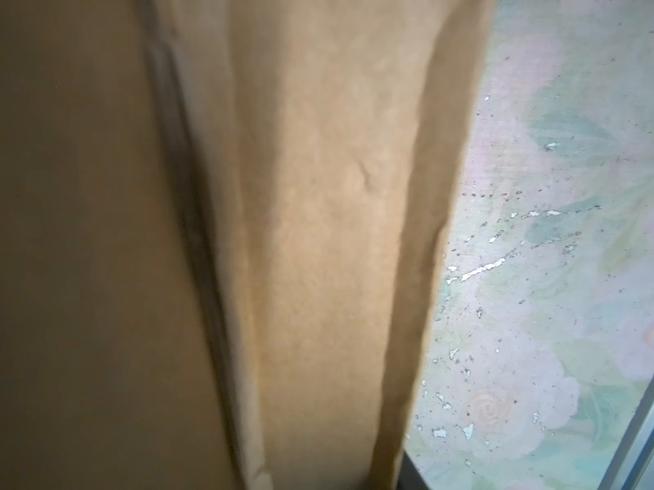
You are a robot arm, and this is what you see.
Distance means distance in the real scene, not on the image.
the spot at pixel [578, 444]–the spot at pixel [575, 458] distance: 1.5 cm
the spot at pixel [642, 238]–the spot at pixel [541, 247] distance: 6.2 cm
the spot at pixel [601, 230]–the spot at pixel [525, 57] distance: 11.9 cm
depth at the spot at pixel [525, 57]: 18.0 cm
farther one between the spot at pixel [642, 238] and the spot at pixel [575, 458]: the spot at pixel [575, 458]
distance camera to the spot at pixel [601, 230]: 19.7 cm
measured depth of the spot at pixel [541, 247]: 20.3 cm
